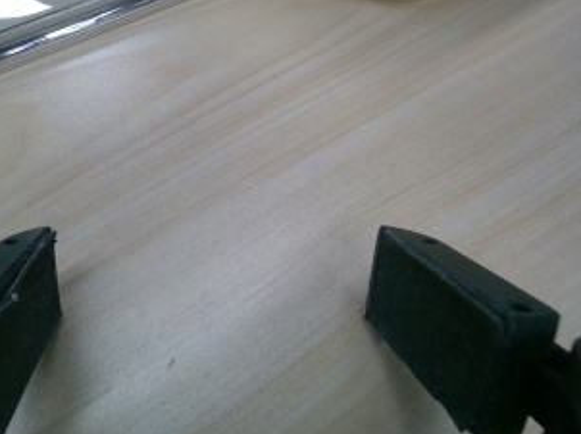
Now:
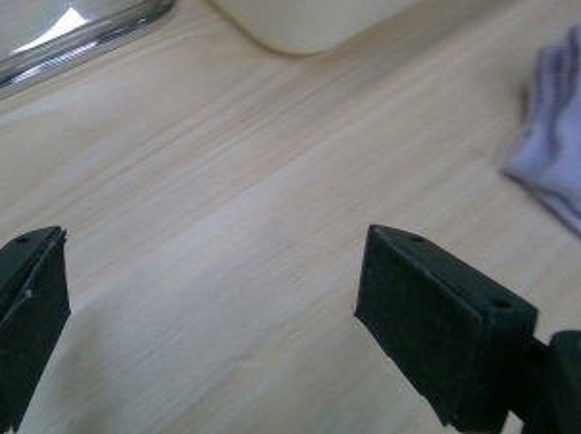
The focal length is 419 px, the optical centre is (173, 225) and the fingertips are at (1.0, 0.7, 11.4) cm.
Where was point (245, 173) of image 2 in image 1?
[351, 114]
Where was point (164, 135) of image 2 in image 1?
[259, 75]
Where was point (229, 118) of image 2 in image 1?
[329, 59]
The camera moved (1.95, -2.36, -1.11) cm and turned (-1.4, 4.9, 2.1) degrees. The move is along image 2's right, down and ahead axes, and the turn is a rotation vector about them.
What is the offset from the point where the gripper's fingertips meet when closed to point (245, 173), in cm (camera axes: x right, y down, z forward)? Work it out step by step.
Same point in image 1: (351, 114)
Lens distortion: small
Corrected for the turn = (351, 114) rotated by (1.4, -4.9, -2.1) degrees = (307, 101)
Shift in y = 101 - 173 = -72 px
Pixels from centre = 101 - 225 = -124 px
Depth = (focal length · move down - pixels from centre · move ahead) / shift = (419 · (-2.36) - (-124) · (-1.11)) / (-72) = (-988.84 - 137.64) / (-72) = -1126.48 / (-72) = 15.6 cm
Right of the camera = (x - centre x) · depth / focal length = (245 - 173) · 15.6 / 419 = 2.7 cm
Down from the camera = (y - centre y) · depth / focal length = (173 - 225) · 15.6 / 419 = -1.9 cm
Offset = (right, down, depth) - fingertips = (2.7, -1.9, 15.6) - (1.0, 0.7, 11.4) = (1.7, -2.6, 4.2) cm
Would closing now pinch that exact spot? no
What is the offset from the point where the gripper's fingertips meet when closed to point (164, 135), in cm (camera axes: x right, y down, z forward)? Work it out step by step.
Same point in image 1: (259, 75)
Lens distortion: small
Corrected for the turn = (259, 75) rotated by (1.4, -4.9, -2.1) degrees = (217, 63)
Shift in y = 63 - 135 = -72 px
Pixels from centre = 63 - 225 = -162 px
Depth = (focal length · move down - pixels from centre · move ahead) / shift = (419 · (-2.36) - (-162) · (-1.11)) / (-72) = (-988.84 - 179.82) / (-72) = -1168.66 / (-72) = 16.2 cm
Right of the camera = (x - centre x) · depth / focal length = (164 - 173) · 16.2 / 419 = -0.3 cm
Down from the camera = (y - centre y) · depth / focal length = (135 - 225) · 16.2 / 419 = -3.5 cm
Offset = (right, down, depth) - fingertips = (-0.3, -3.5, 16.2) - (1.0, 0.7, 11.4) = (-1.3, -4.2, 4.8) cm
Would closing now pinch that exact spot? no
